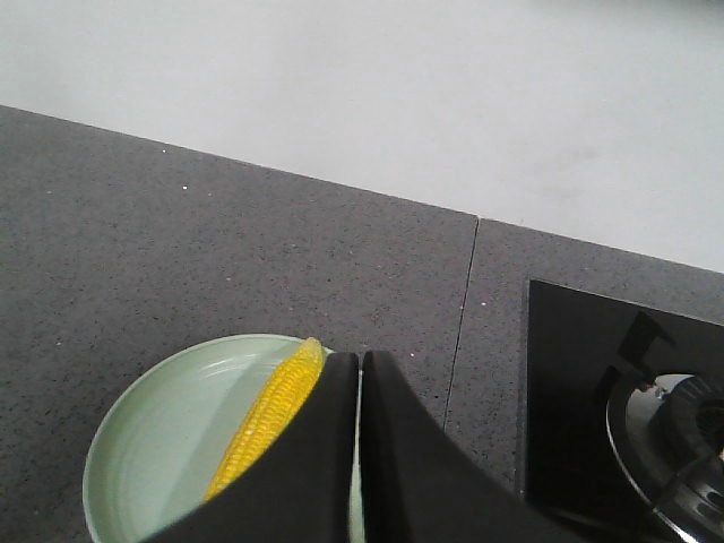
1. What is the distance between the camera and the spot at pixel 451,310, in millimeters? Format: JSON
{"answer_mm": 525}
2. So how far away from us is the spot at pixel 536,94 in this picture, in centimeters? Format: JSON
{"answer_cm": 55.9}
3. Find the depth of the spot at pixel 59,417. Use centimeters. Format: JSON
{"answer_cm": 38.9}
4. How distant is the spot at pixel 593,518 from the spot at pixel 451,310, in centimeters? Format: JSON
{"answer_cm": 20.6}
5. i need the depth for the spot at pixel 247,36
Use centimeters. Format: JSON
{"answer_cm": 60.1}
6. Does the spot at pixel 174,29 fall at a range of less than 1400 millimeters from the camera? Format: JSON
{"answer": true}
